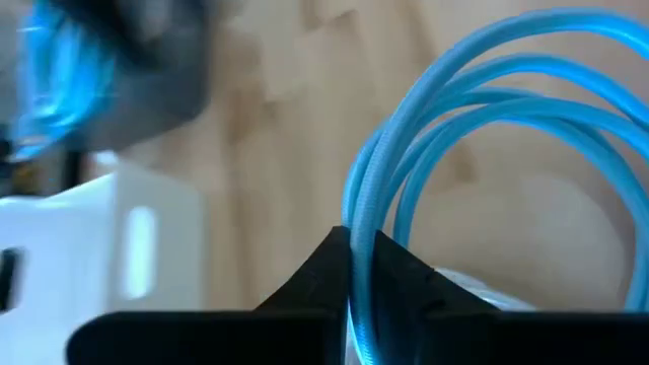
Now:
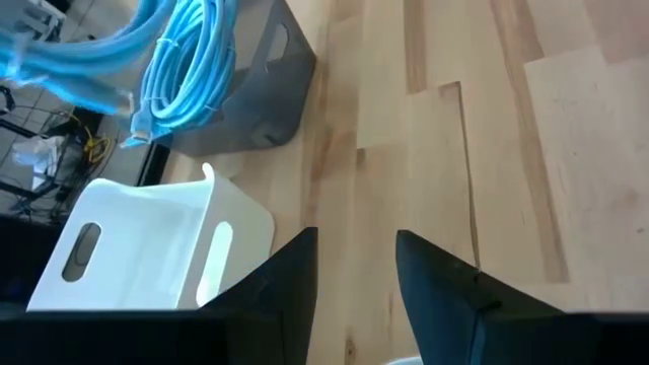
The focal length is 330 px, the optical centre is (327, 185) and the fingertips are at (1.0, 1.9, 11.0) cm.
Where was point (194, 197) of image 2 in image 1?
[112, 192]
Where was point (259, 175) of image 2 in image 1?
[179, 154]
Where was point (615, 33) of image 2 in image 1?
out of view
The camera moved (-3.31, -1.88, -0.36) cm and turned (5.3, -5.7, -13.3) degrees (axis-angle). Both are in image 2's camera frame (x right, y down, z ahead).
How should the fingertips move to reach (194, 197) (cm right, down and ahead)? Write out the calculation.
Same point in image 1: (112, 192)
Lens distortion: small
With the camera's turn undone = (112, 192) rotated by (-5.3, 5.7, 13.3) degrees = (156, 178)
Disparity in x = 156 - 194 = -38 px
Pixels from centre = 156 - 327 = -171 px
Depth = (focal length * move right - pixels from centre * move ahead) / disparity = (330 * (-3.31) - (-171) * (-0.36)) / (-38) = (-1092.3 - 61.56) / (-38) = -1153.86 / (-38) = 30.4 cm
Right of the camera = (x - centre x) * depth / focal length = (194 - 327) * 30.4 / 330 = -12.3 cm
Down from the camera = (y - centre y) * depth / focal length = (197 - 185) * 30.4 / 330 = 1.1 cm
From the fingertips = (right, down, depth) - fingertips = (-12.3, 1.1, 30.4) - (1.0, 1.9, 11.0) = (-13.3, -0.8, 19.4) cm
Is that point where the fingertips would close? no
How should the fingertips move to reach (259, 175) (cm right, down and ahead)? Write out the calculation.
Same point in image 1: (179, 154)
Lens distortion: small
With the camera's turn undone = (179, 154) rotated by (-5.3, 5.7, 13.3) degrees = (225, 157)
Disparity in x = 225 - 259 = -34 px
Pixels from centre = 225 - 327 = -102 px
Depth = (focal length * move right - pixels from centre * move ahead) / disparity = (330 * (-3.31) - (-102) * (-0.36)) / (-34) = (-1092.3 - 36.72) / (-34) = -1129.02 / (-34) = 33.2 cm
Right of the camera = (x - centre x) * depth / focal length = (259 - 327) * 33.2 / 330 = -6.8 cm
Down from the camera = (y - centre y) * depth / focal length = (175 - 185) * 33.2 / 330 = -1.0 cm
From the fingertips = (right, down, depth) - fingertips = (-6.8, -1.0, 33.2) - (1.0, 1.9, 11.0) = (-7.8, -2.9, 22.2) cm
Is that point where the fingertips would close? no
